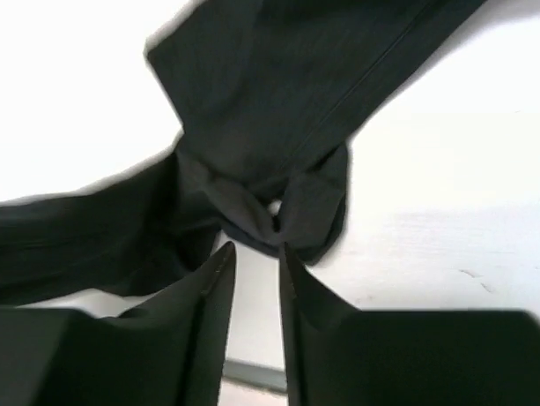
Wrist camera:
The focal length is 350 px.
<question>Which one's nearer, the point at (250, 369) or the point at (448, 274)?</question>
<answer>the point at (448, 274)</answer>
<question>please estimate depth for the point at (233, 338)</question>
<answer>approximately 45.6 cm</answer>
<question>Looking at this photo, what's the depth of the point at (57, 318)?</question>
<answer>approximately 3.4 cm</answer>
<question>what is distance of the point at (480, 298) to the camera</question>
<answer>approximately 33.8 cm</answer>
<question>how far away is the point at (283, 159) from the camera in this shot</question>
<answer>approximately 39.1 cm</answer>
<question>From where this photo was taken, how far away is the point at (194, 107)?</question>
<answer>approximately 44.2 cm</answer>
